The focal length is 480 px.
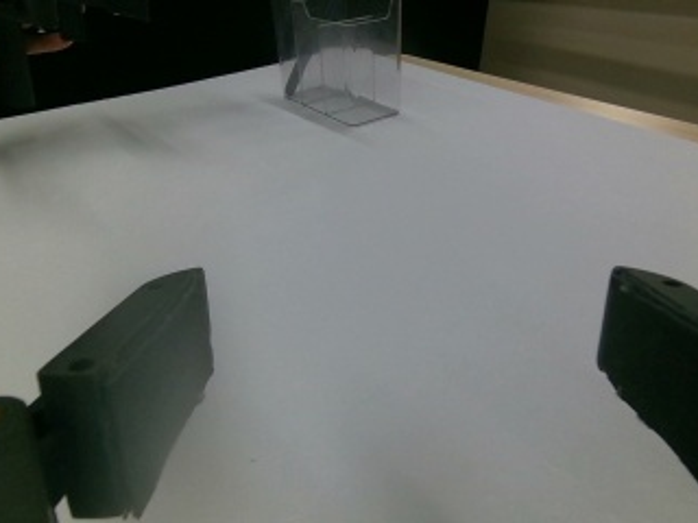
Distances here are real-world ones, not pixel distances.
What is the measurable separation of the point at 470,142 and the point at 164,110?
12.51 inches

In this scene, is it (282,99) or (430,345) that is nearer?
(430,345)

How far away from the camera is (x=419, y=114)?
1.432 ft

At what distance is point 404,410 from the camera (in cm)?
18.2

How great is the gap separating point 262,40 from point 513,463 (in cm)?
92.2

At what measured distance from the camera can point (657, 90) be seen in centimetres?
131.5

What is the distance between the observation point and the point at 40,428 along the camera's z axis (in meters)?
0.06

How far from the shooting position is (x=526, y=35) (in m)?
1.51

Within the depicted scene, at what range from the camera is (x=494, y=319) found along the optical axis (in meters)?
0.22

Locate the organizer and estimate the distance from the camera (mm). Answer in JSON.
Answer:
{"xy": [343, 55], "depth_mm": 390}

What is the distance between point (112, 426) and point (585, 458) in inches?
6.10

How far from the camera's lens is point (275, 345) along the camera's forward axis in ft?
0.71

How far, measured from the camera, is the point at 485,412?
0.18 meters

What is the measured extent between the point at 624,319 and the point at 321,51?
38.3cm

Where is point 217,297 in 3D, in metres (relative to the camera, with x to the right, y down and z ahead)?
(-0.067, 0.018, 0.245)

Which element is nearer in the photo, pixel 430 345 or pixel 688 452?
pixel 688 452

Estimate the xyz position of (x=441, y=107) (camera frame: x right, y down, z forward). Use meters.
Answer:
(0.088, -0.146, 0.447)

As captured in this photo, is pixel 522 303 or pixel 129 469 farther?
pixel 522 303
